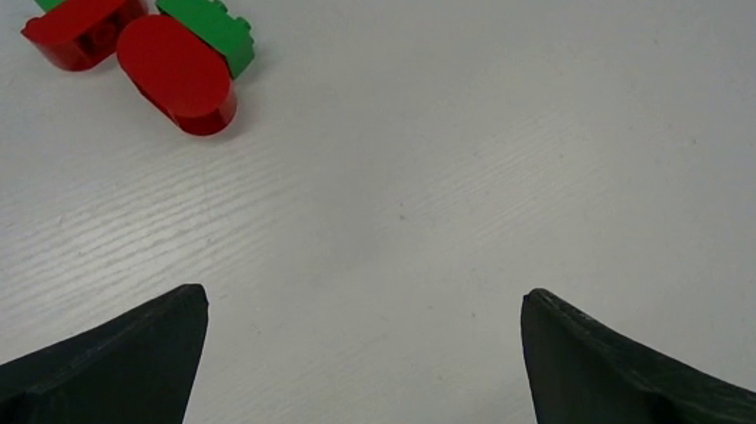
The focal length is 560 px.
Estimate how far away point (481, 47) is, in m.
0.342
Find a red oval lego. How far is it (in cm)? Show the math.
Position in the image: (177, 72)
Opposite edges: (152, 102), (204, 44)
Size in the image = √((204 - 152)² + (102 - 44)²) = 78 px
True size ≈ 4.1 cm
Depth = focal length · true size / size in the image = 560 · 4.1 / 78 = 29.4 cm
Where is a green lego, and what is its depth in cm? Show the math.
Position in the image: (205, 17)
Opposite edges: (198, 36), (226, 7)
Size in the image = √((226 - 198)² + (36 - 7)²) = 40 px
True size ≈ 2.2 cm
Depth = focal length · true size / size in the image = 560 · 2.2 / 40 = 30.8 cm
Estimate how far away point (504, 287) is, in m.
0.320
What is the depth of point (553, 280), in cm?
32.5
